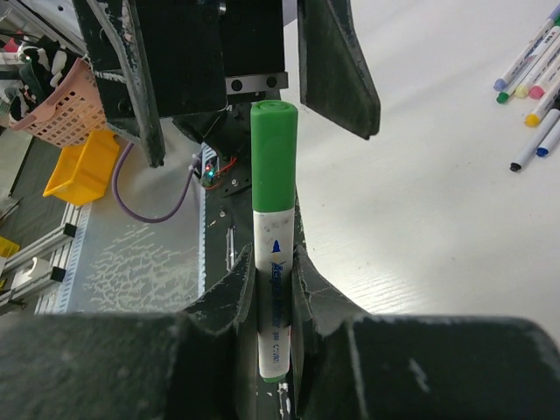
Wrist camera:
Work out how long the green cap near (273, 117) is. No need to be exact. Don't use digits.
Thirty-one millimetres.
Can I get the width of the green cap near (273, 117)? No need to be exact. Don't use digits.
Eleven millimetres.
